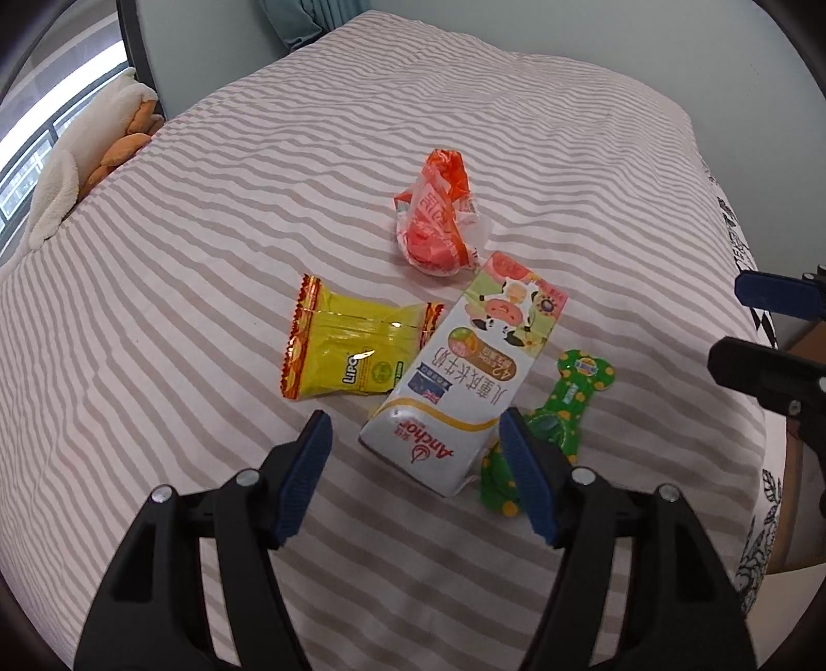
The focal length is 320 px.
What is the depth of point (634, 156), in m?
0.311
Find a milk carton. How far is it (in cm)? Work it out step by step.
Location: (434, 425)
Edge pixels: (427, 343), (510, 402)
Apparent span = sqrt((510 - 427)^2 + (402 - 343)^2) = 102 px
Actual span ≈ 4.6 cm
Distance = focal length * actual span / apparent span = 320 * 4.6 / 102 = 14.4 cm
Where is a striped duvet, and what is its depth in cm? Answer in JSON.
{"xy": [144, 327], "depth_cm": 19.2}
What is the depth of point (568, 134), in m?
0.348
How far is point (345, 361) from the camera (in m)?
0.160
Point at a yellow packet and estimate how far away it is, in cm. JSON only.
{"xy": [345, 343], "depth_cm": 16.0}
